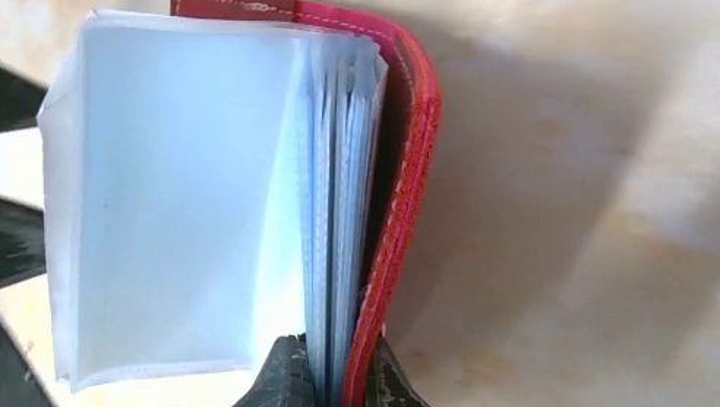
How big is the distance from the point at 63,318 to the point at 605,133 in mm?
128

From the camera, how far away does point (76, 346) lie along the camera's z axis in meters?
0.149

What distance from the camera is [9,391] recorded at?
36.2 cm

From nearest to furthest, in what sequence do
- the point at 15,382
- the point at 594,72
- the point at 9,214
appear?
1. the point at 594,72
2. the point at 9,214
3. the point at 15,382

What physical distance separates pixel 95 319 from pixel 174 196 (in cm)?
3.6

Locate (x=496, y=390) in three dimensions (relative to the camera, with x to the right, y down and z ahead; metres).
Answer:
(0.033, 0.045, 0.151)

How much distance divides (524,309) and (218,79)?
0.280ft

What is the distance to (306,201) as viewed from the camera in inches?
4.70

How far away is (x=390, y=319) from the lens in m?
0.170

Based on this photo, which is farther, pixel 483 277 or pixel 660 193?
pixel 483 277

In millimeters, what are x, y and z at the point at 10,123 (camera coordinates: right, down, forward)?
(-125, -28, 228)

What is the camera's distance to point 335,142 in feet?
0.385

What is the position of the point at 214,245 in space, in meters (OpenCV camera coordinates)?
(-0.035, 0.010, 0.152)

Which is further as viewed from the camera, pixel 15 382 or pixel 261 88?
pixel 15 382

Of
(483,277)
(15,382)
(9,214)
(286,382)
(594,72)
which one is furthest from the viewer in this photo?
(15,382)

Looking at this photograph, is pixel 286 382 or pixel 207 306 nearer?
pixel 286 382

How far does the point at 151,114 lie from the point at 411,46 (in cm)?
5.7

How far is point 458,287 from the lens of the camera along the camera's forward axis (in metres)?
0.154

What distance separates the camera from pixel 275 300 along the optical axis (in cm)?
15.6

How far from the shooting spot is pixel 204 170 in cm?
14.5

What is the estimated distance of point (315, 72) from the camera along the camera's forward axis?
12.7 centimetres

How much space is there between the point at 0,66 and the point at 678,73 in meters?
0.206

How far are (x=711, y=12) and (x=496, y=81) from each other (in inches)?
1.69
